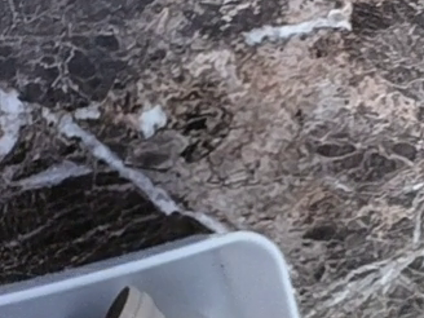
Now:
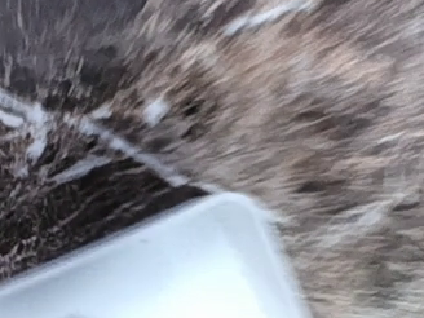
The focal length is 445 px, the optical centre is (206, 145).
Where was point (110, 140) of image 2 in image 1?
[94, 146]
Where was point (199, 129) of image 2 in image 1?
[202, 148]
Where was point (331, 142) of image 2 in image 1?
[353, 184]
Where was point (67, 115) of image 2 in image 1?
[47, 110]
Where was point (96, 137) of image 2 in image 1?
[77, 141]
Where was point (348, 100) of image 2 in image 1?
[376, 137]
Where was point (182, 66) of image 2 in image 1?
[192, 72]
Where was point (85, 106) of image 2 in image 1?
[71, 102]
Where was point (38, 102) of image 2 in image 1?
[15, 90]
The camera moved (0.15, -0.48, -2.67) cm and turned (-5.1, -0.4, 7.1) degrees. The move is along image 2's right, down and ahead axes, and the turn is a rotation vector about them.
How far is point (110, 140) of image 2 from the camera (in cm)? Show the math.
Same point in image 1: (94, 146)
Lens distortion: small
Without the rotation = (94, 146) rotated by (5.1, 0.4, -7.1) degrees = (96, 120)
Shift in y = 120 - 140 = -20 px
Pixels from centre = 120 - 145 = -25 px
Depth = (focal length * move down - pixels from centre * move ahead) / shift = (445 * (-0.48) - (-25) * (-2.67)) / (-20) = (-213.6 - 66.75) / (-20) = -280.35 / (-20) = 14.0 cm
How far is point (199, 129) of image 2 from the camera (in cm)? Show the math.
Same point in image 1: (202, 148)
Lens distortion: small
Without the rotation = (202, 148) rotated by (5.1, 0.4, -7.1) degrees = (203, 109)
Shift in y = 109 - 129 = -20 px
Pixels from centre = 109 - 145 = -36 px
Depth = (focal length * move down - pixels from centre * move ahead) / shift = (445 * (-0.48) - (-36) * (-2.67)) / (-20) = (-213.6 - 96.12) / (-20) = -309.72 / (-20) = 15.5 cm
